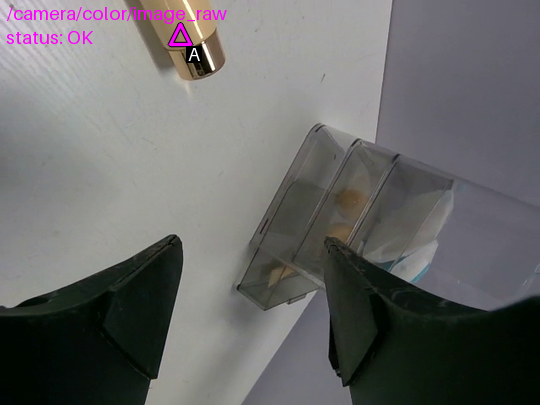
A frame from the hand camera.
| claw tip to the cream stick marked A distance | 4.9 inches |
